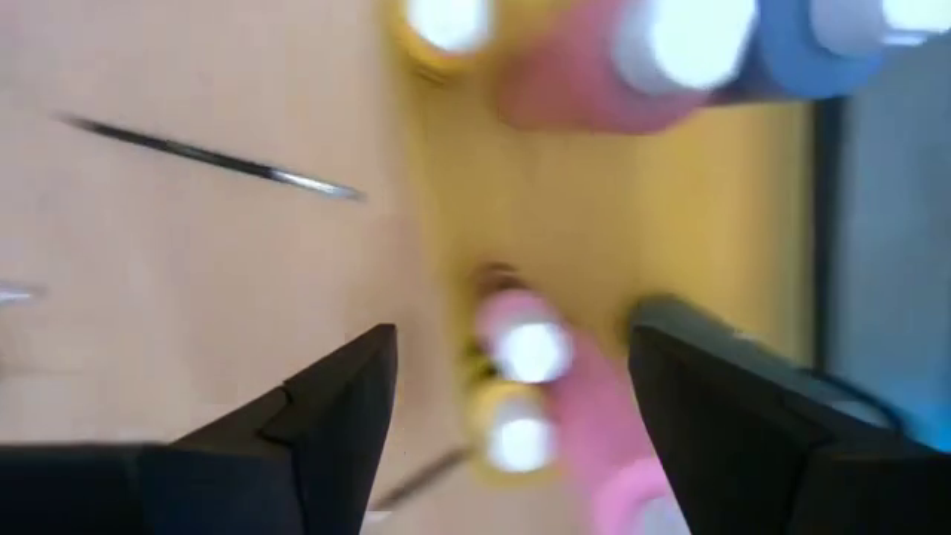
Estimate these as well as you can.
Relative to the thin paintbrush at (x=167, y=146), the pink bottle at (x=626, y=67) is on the right in the image.
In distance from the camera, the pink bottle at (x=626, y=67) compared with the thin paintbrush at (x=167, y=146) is closer.
